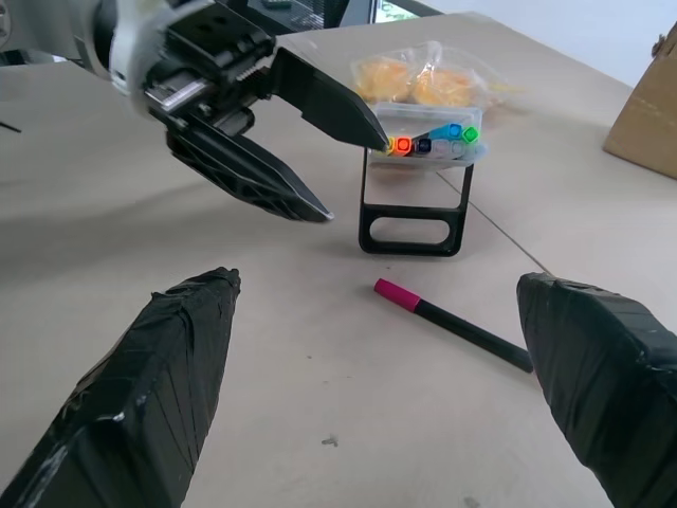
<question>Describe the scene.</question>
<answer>A pale tabletop is seen from between two dark gripper fingers, with another robot arm and its black gripper reaching in from the upper left. A clear container of colourful markers in a black frame stands near the top, with a plastic bag holding orange items behind it. A single marker lies on the table, and part of a brown cardboard object is at the right edge.</answer>
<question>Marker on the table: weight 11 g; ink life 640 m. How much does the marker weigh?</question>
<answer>11 g</answer>
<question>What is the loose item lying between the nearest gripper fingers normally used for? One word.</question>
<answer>Drawing</answer>
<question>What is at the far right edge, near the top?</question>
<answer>It is part of a brown cardboard object, possibly a box or bag.</answer>
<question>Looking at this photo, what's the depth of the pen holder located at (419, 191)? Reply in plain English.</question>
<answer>Its depth is about 37.5 cm.</answer>
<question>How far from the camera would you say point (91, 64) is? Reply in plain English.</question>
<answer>Roughly 21.4 cm.</answer>
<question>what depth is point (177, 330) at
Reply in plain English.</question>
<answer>Roughly 6.8 cm.</answer>
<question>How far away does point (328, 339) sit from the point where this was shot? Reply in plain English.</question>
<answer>Point (328, 339) sits about 26.2 cm away.</answer>
